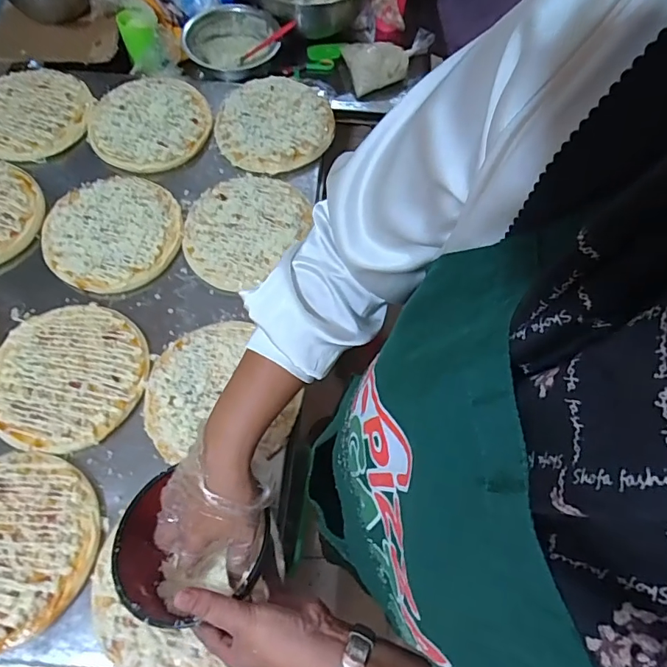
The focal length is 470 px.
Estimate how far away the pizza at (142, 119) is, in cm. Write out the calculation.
Edge pixels: (87, 125), (213, 125)
Physical size ≈ 21.9 cm
Size in the image = 213 - 87 = 126 px
Depth = focal length × physical size / size in the image = 470 × 21.9 / 126 = 81.7 cm
